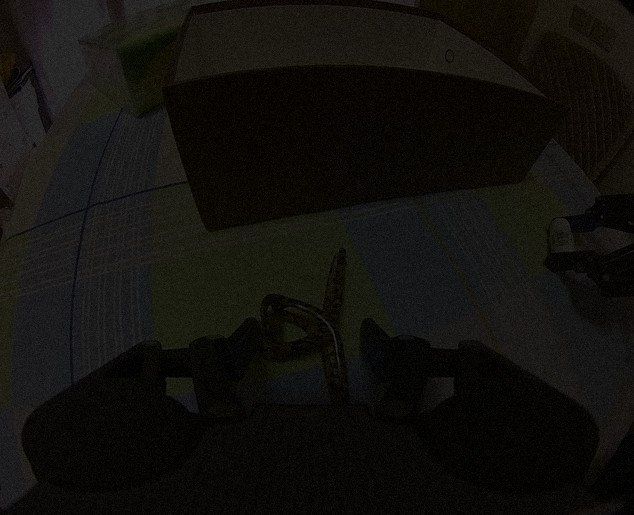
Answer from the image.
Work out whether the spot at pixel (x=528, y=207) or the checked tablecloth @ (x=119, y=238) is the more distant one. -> the spot at pixel (x=528, y=207)
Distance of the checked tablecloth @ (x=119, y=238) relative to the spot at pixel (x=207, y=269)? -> Close to 3.4 inches.
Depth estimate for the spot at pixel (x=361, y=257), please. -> Close to 8.1 inches.
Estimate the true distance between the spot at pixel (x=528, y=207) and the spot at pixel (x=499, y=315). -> Straight line: 5.9 inches.
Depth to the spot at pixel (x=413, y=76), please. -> The camera is 5.4 inches from the spot at pixel (x=413, y=76).
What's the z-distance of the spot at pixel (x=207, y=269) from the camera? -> That's 7.6 inches.
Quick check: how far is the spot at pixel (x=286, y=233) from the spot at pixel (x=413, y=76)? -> I get 5.4 inches.
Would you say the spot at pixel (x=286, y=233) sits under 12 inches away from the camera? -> Yes.
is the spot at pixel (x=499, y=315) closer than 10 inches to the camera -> Yes.
